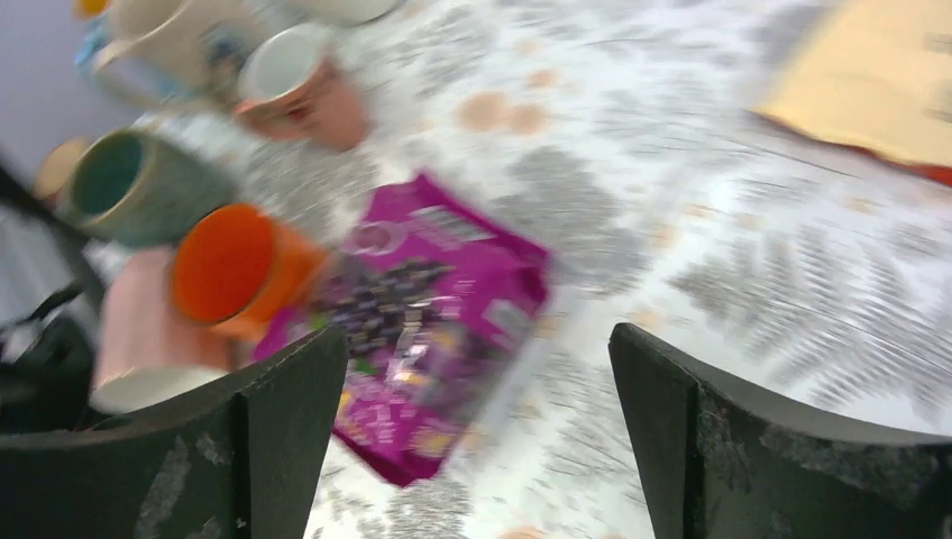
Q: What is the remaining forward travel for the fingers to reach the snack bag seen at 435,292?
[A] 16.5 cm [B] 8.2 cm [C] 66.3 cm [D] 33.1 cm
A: B
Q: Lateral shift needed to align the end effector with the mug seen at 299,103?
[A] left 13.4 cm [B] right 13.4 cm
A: A
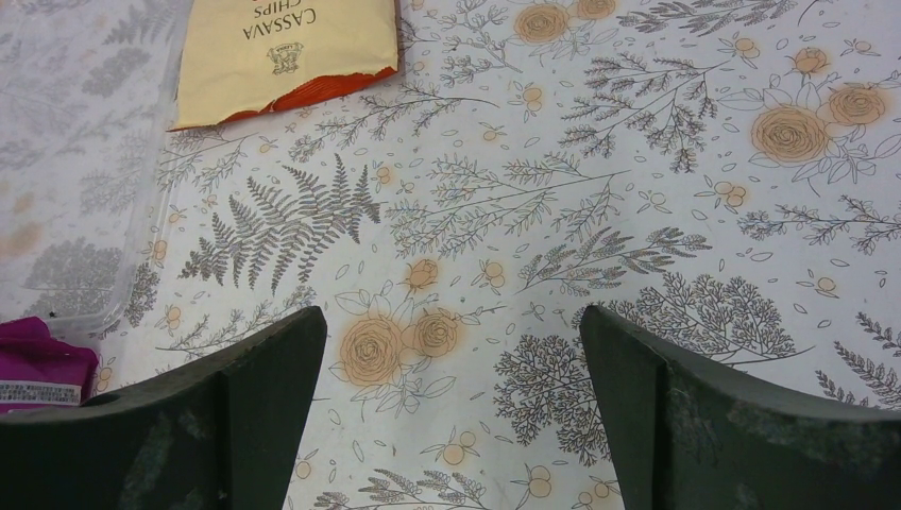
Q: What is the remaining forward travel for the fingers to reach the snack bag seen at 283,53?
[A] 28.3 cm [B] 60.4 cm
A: A
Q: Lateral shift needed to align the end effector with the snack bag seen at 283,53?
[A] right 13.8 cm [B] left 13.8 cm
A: B
